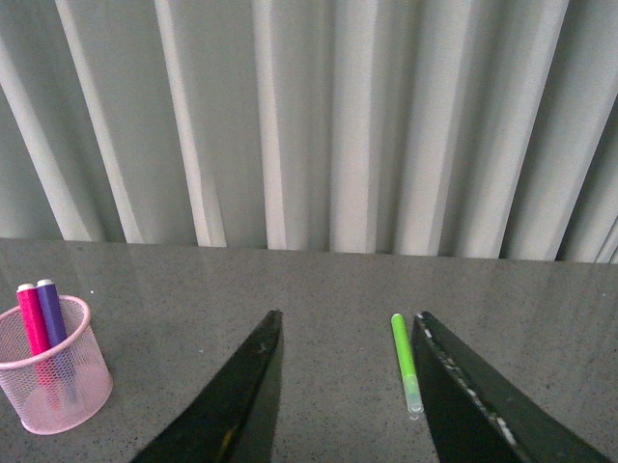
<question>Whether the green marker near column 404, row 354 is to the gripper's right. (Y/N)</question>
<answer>Y</answer>
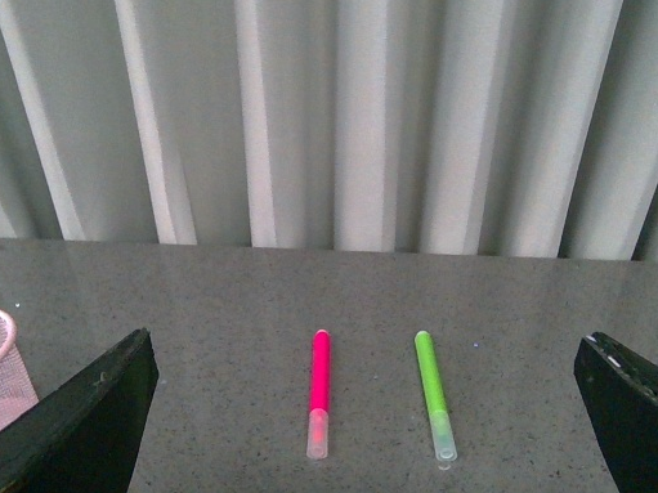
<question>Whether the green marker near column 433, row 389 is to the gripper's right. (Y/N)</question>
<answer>Y</answer>
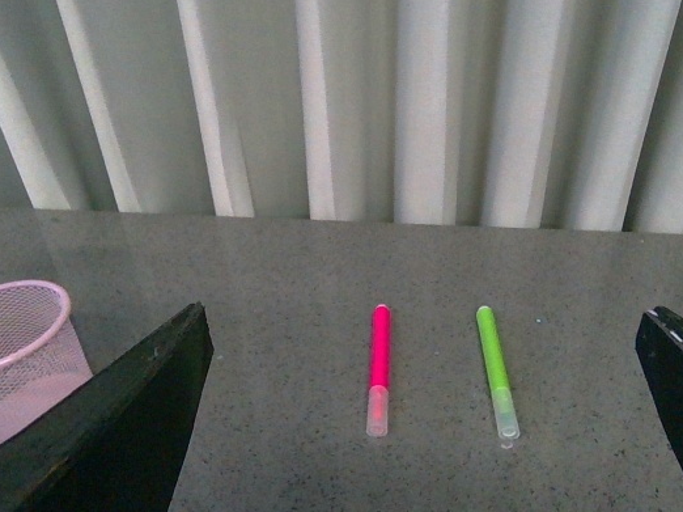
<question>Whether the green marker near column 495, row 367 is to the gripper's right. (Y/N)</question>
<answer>Y</answer>
